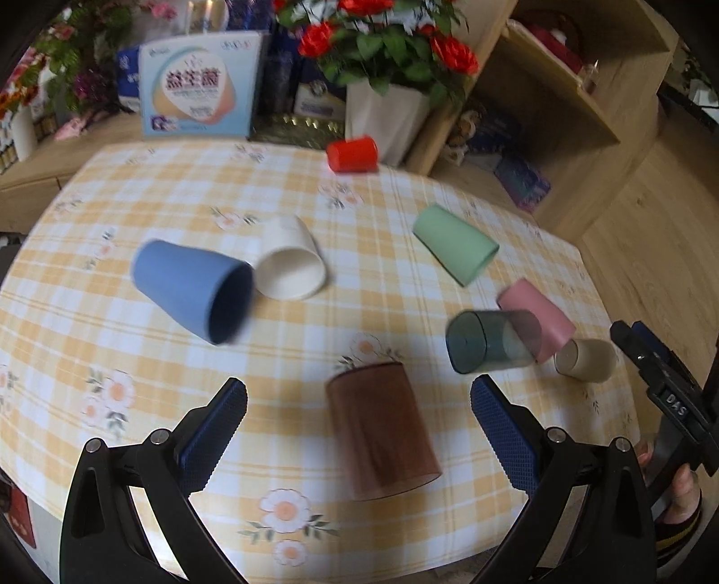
1. Distance to the red cup at pixel (x=352, y=154) exceeds distance to the green cup at pixel (x=454, y=243) by how much, in centimetres? Answer in a sentence.
I'd say 7.1cm.
2. Distance to the spot at pixel (x=285, y=86) exceeds distance to the blue cup at pixel (x=193, y=292) by how much, in centimetres? Answer in a sentence.
I'd say 32.2cm.
3. Distance to the spot at pixel (x=392, y=128) exceeds distance to the translucent brown cup at pixel (x=382, y=431) by how much, in centimetres? Answer in a sentence.
I'd say 25.5cm.
4. Distance to the beige cup at pixel (x=584, y=360) exceeds distance to the white cup at pixel (x=292, y=265) by how much, in centimetres? Answer in a sentence.
I'd say 3.8cm.
5. the depth at the dark teal cup at pixel (x=490, y=342), in centimetres? Tell me briefly.
About 22.5cm.
6. Depth estimate for the checked tablecloth at pixel (x=135, y=189), please. (Unit: centimetres) Answer in a sentence.
I'd say 27.9cm.
7. What is the depth value of the spot at pixel (x=206, y=223), in centimetres? Tell me briefly.
About 28.2cm.
